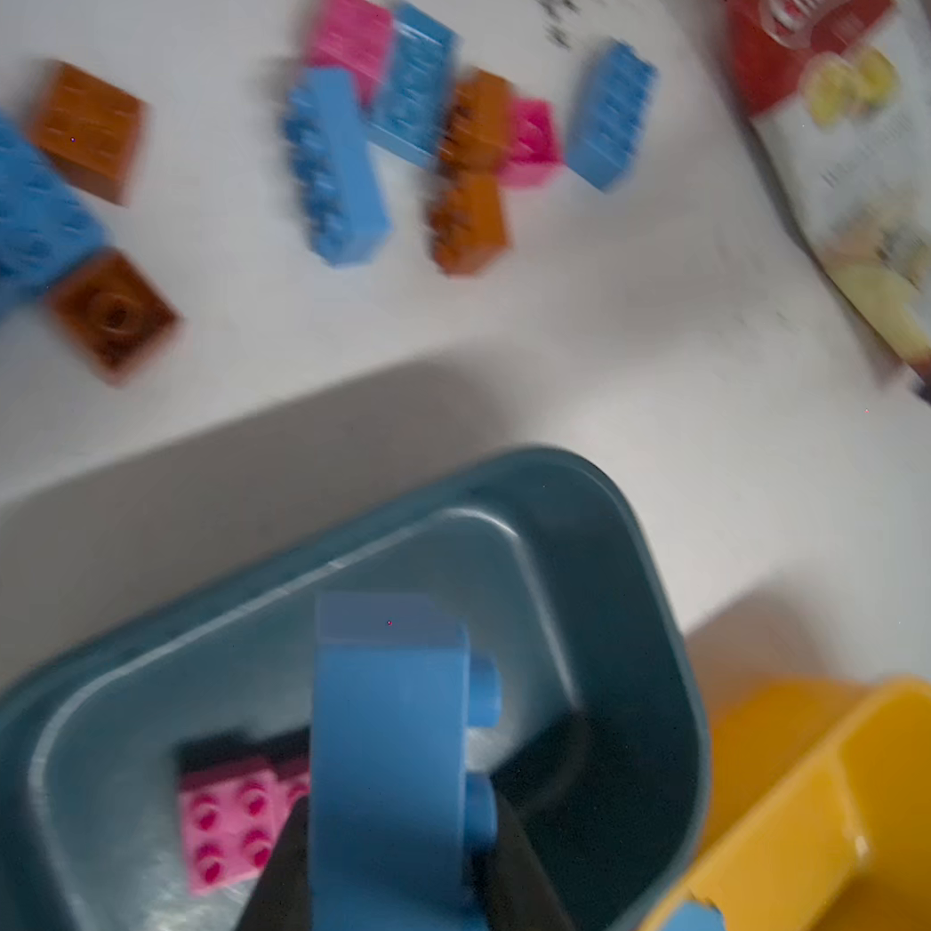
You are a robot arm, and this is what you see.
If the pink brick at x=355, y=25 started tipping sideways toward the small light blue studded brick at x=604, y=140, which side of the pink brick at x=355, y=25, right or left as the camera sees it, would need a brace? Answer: right
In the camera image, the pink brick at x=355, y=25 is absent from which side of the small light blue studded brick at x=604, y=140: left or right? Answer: right
